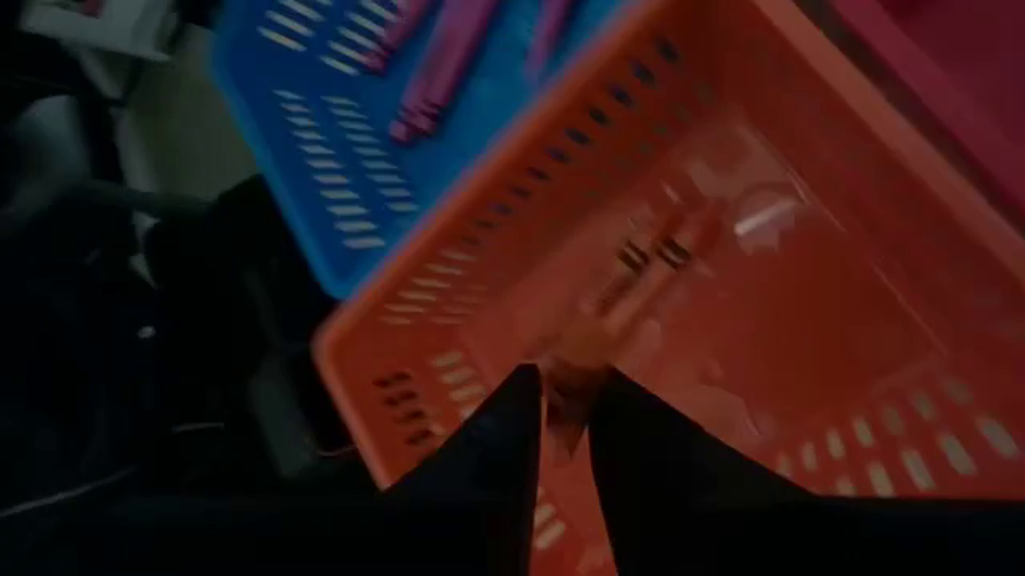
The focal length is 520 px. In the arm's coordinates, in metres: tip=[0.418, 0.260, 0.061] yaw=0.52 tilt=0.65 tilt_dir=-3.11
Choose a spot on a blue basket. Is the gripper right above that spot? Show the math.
Blue basket: pixel (357, 184)
Going straight down, the gripper lands at: (663, 338)
Error right in the image ≈ -0.101 m
Error up in the image ≈ 0.051 m
Image right, in the arm's axes = (cos(yaw), sin(yaw)) = (cos(0.52), sin(0.52)) = (0.868, 0.497)
Image up, in the arm's axes = (-sin(yaw), cos(yaw)) = (-0.497, 0.868)
Move = error right × image right + error up × image up = -0.101 × (0.868, 0.497) + 0.051 × (-0.497, 0.868) = (-0.113, -0.006) m
Goal = tip + move = (0.418, 0.260) + (-0.113, -0.006) = (0.305, 0.254) m
Distance to move = √((-0.113)² + (-0.006)²) = 0.113 m
Lined up (within 0.02 m)? 0.113 ≥ 0.02, so no
